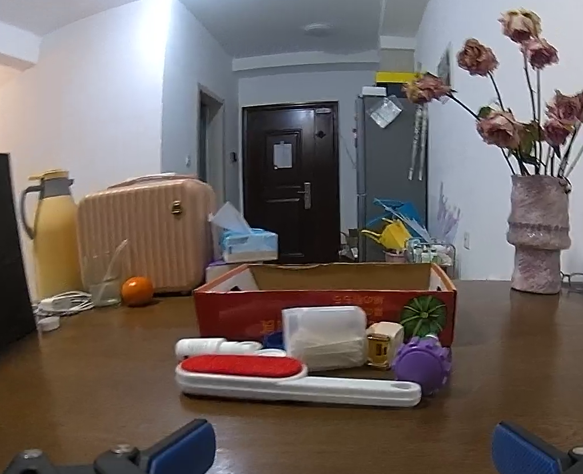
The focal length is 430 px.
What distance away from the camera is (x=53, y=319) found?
0.665m

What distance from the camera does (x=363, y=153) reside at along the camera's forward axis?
3296mm

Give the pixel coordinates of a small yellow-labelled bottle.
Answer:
[384,345]

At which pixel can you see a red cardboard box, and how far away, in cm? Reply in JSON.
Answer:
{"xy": [262, 305], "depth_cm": 51.5}

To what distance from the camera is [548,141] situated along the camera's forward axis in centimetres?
65.7

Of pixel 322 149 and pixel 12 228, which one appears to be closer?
pixel 12 228

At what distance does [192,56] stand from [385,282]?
3.548m

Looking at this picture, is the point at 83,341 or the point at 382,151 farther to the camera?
the point at 382,151

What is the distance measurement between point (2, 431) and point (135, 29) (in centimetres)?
342.2

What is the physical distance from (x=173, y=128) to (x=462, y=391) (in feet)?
10.776

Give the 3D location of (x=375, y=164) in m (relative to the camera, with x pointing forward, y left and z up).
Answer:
(3.284, -0.644, 0.579)

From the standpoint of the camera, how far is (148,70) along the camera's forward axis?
2.991 m

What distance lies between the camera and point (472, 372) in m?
0.394

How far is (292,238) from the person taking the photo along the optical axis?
512.9 cm

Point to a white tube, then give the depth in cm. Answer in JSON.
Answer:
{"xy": [217, 346], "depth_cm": 44.5}

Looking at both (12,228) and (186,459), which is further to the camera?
(12,228)

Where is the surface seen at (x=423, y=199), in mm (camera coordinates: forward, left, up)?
(3240, -1020, 318)

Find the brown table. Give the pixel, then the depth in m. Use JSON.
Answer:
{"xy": [582, 368], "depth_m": 0.370}

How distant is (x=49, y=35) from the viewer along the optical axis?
3091 mm

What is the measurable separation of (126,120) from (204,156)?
1.276 meters

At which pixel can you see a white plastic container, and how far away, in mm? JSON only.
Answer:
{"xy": [326, 337], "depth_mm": 419}

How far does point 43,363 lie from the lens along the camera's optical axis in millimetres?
490

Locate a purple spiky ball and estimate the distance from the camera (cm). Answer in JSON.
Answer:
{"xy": [423, 362], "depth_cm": 34.6}
